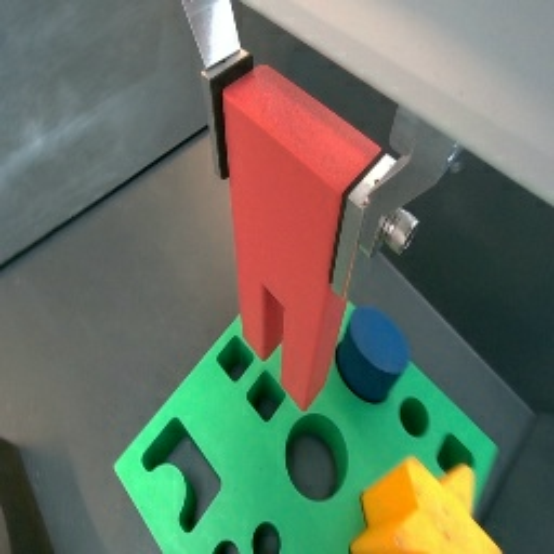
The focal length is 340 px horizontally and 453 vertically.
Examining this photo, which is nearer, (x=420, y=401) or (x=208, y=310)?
(x=420, y=401)

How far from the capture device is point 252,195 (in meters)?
0.152

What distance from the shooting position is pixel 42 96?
418 millimetres

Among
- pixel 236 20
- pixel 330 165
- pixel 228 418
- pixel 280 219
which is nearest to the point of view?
pixel 330 165

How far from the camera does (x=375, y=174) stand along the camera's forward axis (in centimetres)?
11.2

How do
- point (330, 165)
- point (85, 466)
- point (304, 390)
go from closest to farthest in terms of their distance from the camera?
point (330, 165) < point (304, 390) < point (85, 466)

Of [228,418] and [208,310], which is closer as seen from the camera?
[228,418]

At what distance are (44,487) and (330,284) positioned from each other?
32.6 cm

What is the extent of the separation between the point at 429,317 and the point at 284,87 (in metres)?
0.327

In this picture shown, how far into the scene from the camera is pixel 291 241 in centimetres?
14.4

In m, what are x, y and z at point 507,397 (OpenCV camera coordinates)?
(0.252, 0.096, 0.355)

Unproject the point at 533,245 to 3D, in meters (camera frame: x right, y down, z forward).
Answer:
(0.239, -0.021, 0.304)

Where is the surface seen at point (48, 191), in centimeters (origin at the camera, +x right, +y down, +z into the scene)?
(-28.0, -8.1, 42.3)

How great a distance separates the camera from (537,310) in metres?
0.317

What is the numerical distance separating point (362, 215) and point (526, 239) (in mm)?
289

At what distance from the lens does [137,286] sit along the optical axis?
0.403m

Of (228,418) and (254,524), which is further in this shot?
(228,418)

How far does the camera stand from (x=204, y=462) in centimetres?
32.2

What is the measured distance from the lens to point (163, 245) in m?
0.429

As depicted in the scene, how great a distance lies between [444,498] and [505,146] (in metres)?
0.163

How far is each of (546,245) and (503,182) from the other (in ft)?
0.181

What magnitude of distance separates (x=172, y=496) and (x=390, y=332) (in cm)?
20.1

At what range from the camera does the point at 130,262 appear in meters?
0.417
